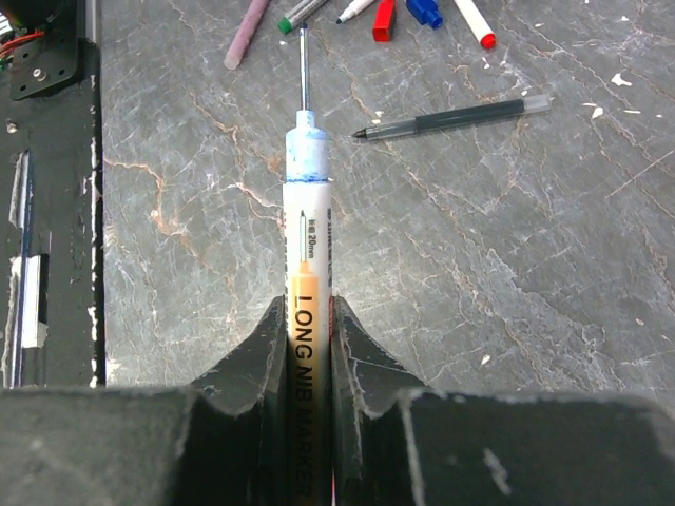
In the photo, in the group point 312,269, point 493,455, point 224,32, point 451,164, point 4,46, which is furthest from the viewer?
point 4,46

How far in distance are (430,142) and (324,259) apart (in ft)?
0.671

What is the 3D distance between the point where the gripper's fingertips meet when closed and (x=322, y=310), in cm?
4.4

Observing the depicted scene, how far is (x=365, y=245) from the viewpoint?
0.896 ft

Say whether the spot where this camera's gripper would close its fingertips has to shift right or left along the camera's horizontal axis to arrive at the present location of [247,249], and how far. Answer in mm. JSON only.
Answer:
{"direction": "left", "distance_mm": 49}

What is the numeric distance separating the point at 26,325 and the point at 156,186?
0.132 m

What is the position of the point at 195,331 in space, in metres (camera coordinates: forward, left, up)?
(0.278, 0.088, -0.049)

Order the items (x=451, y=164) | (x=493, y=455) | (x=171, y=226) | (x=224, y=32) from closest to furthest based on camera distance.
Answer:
(x=493, y=455)
(x=451, y=164)
(x=171, y=226)
(x=224, y=32)

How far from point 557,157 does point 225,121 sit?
22.3 centimetres

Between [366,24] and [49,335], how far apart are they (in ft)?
1.030

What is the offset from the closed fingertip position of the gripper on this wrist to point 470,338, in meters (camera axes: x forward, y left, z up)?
(0.092, -0.078, -0.028)

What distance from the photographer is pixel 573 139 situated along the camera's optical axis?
0.267 meters

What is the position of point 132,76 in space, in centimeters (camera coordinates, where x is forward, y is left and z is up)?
(37.3, 17.2, 14.8)

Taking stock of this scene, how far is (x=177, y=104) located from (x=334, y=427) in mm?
320

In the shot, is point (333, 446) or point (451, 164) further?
point (451, 164)

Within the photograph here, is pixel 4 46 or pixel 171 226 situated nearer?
pixel 171 226

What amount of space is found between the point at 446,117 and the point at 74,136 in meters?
0.293

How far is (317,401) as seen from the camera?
0.105 metres

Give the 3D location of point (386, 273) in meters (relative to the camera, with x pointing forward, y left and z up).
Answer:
(0.264, -0.028, -0.012)

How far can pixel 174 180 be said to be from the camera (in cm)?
32.3

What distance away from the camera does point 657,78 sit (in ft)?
0.883

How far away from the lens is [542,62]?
0.289 meters

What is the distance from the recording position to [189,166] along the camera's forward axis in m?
0.325

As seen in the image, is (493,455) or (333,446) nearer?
(493,455)

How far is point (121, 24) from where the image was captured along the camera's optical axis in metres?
0.401

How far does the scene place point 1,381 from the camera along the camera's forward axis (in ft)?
0.960

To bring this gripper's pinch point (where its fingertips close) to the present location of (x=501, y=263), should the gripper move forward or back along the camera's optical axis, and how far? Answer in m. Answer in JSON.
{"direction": "forward", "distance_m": 0.102}
